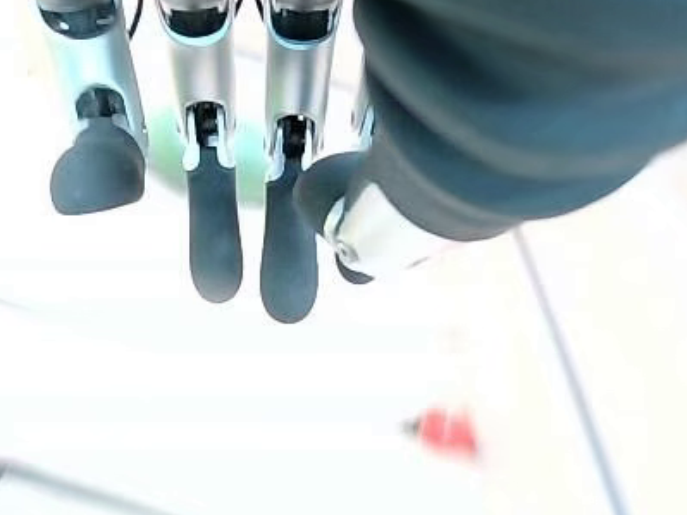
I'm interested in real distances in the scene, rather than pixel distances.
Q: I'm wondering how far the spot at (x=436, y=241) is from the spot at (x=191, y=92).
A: ~8.1 centimeters
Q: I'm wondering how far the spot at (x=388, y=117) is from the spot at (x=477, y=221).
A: ~1.7 centimeters
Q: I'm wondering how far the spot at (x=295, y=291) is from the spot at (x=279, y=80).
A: ~5.1 centimeters
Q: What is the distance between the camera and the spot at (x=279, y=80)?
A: ~13.3 centimeters
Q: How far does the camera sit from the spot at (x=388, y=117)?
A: ~6.6 centimeters
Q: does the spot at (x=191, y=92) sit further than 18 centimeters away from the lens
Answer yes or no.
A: no
